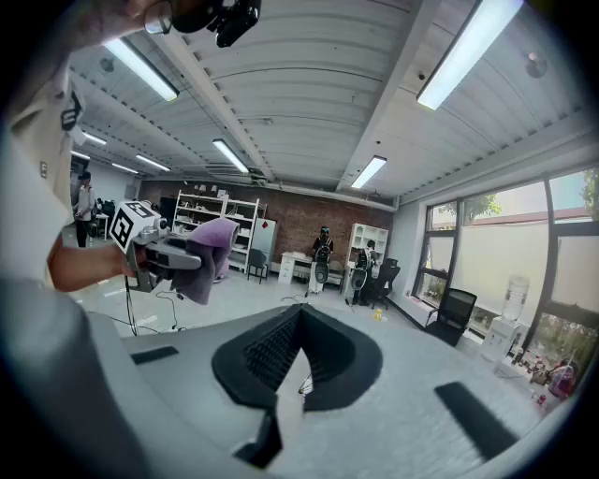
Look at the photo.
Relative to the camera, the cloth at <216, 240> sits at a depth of 0.22 m.
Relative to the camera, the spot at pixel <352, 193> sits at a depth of 4.06 m.
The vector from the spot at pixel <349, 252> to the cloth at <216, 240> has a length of 3.93 m.
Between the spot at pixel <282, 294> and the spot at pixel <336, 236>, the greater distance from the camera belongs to the spot at pixel <336, 236>.
